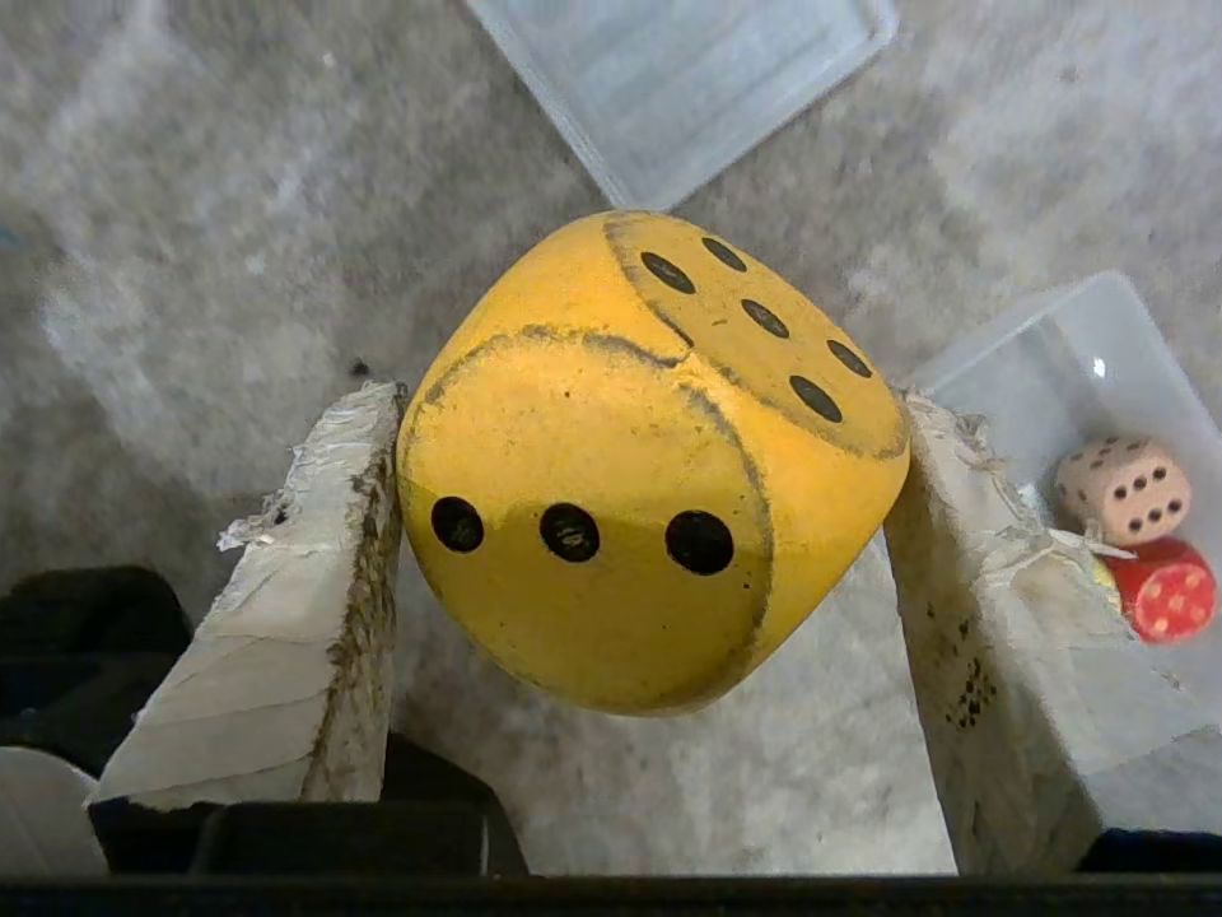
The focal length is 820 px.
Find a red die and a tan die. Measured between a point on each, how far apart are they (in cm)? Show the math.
Red die: pixel (1164, 594), depth ≈ 44.3 cm
Tan die: pixel (1123, 488), depth ≈ 44.2 cm
Difference in the image plane ≈ 6.2 cm
Depth difference = 44.3 - 44.2 = 0.1 cm
Straight-line distance = √(difference in the image plane² + depth difference²) = √(6.2² + 0.1²) = 6.2 cm
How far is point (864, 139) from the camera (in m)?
0.459
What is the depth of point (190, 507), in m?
0.528
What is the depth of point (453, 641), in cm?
53.2
